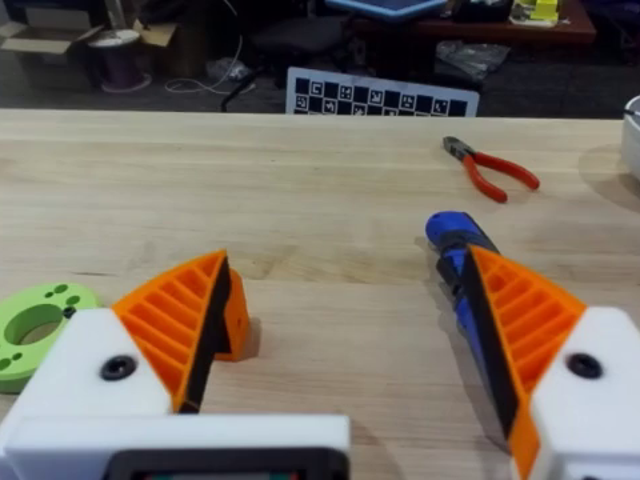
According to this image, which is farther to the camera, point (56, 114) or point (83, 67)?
point (83, 67)

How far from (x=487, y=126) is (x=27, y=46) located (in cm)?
333.8

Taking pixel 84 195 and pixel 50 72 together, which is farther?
pixel 50 72

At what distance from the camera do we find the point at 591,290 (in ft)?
1.27

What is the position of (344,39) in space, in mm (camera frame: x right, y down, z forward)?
(116, -943, 2270)

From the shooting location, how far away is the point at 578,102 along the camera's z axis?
2649 millimetres

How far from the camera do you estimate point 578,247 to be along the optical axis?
1.400 feet

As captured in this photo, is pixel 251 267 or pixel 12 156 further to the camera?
pixel 12 156

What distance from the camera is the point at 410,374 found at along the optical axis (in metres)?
0.33

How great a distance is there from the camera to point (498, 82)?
2.90 metres

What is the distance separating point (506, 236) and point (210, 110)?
260.9 centimetres

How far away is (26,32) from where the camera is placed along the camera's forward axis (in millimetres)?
3194

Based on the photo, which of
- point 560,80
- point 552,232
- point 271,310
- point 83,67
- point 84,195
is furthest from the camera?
point 83,67

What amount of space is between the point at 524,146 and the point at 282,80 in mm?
2554

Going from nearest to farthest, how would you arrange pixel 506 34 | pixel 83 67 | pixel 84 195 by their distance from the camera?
pixel 84 195
pixel 506 34
pixel 83 67

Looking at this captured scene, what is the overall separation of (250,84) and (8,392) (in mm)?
2851

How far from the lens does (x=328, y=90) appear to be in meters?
1.57

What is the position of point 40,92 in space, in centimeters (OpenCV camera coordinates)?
(-172.6, -91.4, 307.3)

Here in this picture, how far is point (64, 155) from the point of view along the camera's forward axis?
1.917ft

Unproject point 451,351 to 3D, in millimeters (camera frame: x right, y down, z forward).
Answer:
(94, 80, 346)

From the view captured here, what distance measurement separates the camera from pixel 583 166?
0.53 metres

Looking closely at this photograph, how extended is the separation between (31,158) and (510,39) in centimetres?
119.2

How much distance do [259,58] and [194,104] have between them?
509 millimetres
